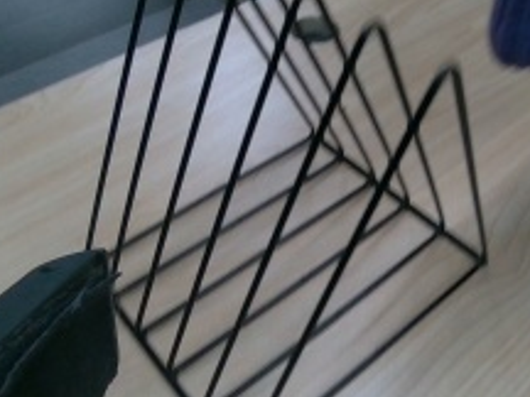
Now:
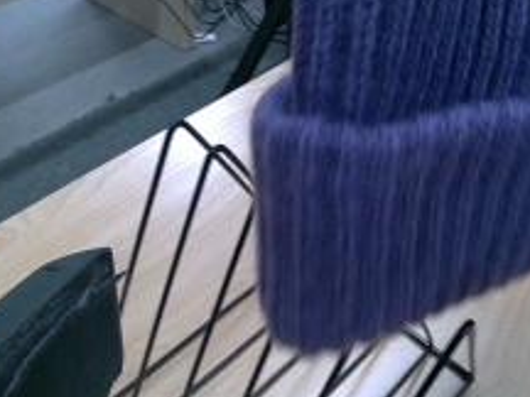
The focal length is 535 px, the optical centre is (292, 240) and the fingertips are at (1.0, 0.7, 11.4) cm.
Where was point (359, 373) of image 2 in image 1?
[373, 242]
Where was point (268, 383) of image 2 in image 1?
[288, 238]
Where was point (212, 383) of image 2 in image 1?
[234, 233]
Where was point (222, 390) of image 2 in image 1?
[244, 241]
